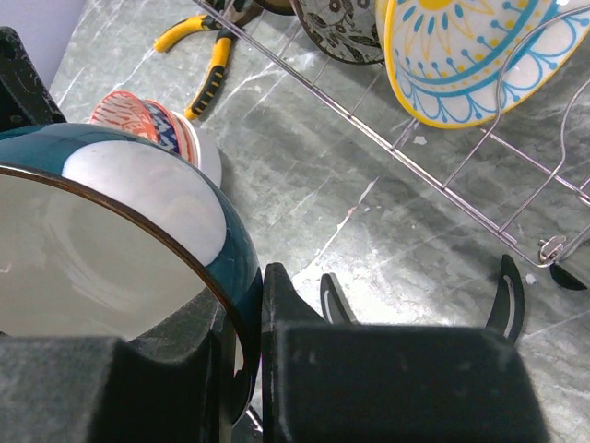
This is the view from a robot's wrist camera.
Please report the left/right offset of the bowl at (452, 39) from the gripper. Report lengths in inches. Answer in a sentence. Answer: To be in line with the bowl at (452, 39), the fingertips should slide 3.7 inches to the right.
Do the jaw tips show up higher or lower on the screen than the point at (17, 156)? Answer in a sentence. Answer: In the picture, the jaw tips appear lower than the point at (17, 156).
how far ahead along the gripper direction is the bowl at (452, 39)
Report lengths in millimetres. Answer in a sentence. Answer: In the pointing direction, the distance still to close between the jaws and the bowl at (452, 39) is 113 millimetres.
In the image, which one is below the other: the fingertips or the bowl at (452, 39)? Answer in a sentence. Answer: In the image, the fingertips are below the bowl at (452, 39).
